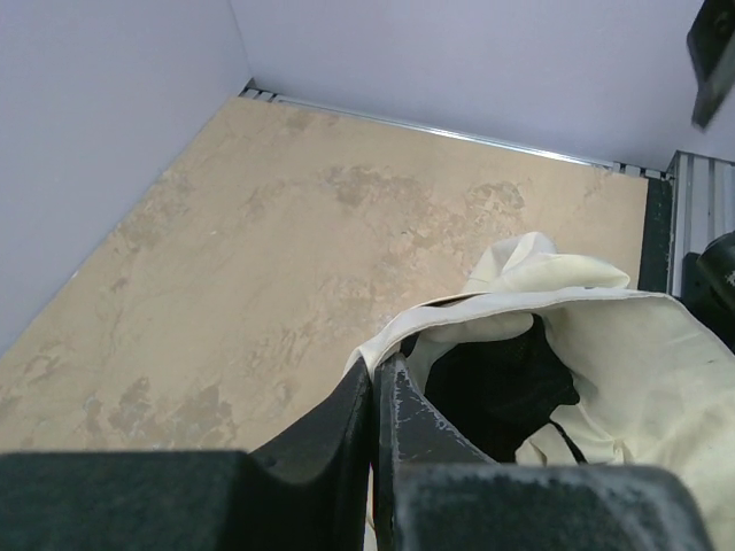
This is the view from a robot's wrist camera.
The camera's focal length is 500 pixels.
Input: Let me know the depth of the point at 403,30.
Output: Roughly 74.3 cm
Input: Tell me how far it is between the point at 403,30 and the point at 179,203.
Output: Roughly 42.3 cm
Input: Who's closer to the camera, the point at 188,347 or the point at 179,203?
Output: The point at 188,347
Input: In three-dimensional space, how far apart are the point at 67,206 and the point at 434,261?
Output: Roughly 47.8 cm
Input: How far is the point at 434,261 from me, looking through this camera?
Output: Roughly 64.9 cm
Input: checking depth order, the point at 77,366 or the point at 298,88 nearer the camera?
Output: The point at 77,366
